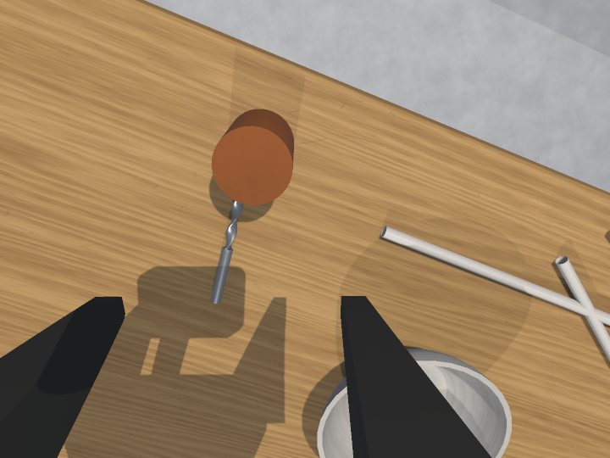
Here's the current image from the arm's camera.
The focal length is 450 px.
Question: Is the cylinder @ (254, 158) nearer than 0.1 m to the camera or not?
A: No B: Yes
Answer: A

Question: With the spot at pixel (289, 245) as zero, what's the depth of the spot at pixel (547, 442)?
A: 0.064 m B: 0.038 m C: 0.023 m D: 0.106 m
Answer: A

Question: Which lies at the greater depth: the spot at pixel (195, 131) or the spot at pixel (95, 391)?
A: the spot at pixel (95, 391) B: the spot at pixel (195, 131)
Answer: A

Question: What is the distance between the camera and the spot at pixel (208, 37)?
A: 0.128 m B: 0.206 m
Answer: B

